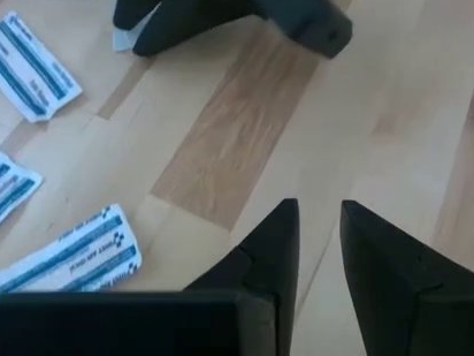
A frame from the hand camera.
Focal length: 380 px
Input: How far ahead of the fingertips, along the gripper's axis, is the small white packet at [1, 183] (centimetres)? Format: JSON
Output: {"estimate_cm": 7.1}
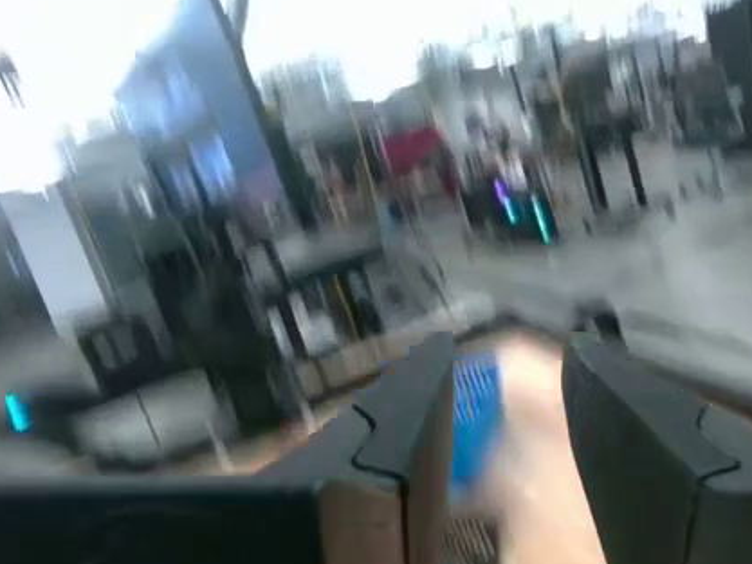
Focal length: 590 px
Input: How far ahead of the fingertips, along the gripper's axis, is the blue basket at [466, 460] (centimetres)? Format: JSON
Output: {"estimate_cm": 32.1}
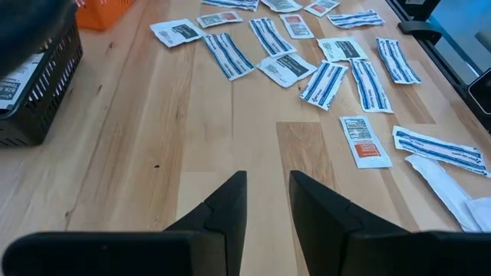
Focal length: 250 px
Input: How far ahead of the fingertips, along the gripper's axis, is the bandage packet at [319, 92] (centimetres)? Format: JSON
Output: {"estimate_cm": 18.4}
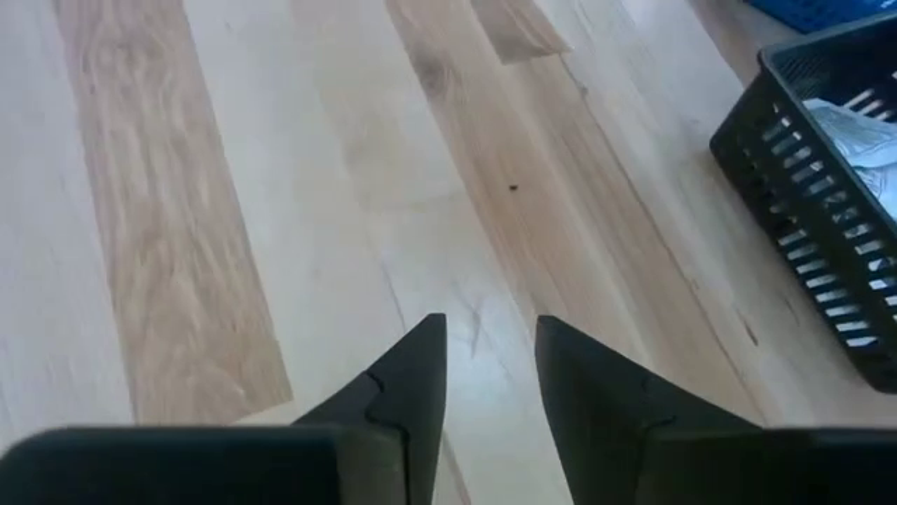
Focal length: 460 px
Input: How far ahead of the fingertips, along the gripper's axis, is the black basket at [817, 211] (centimetres)? Format: JSON
Output: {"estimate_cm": 7.6}
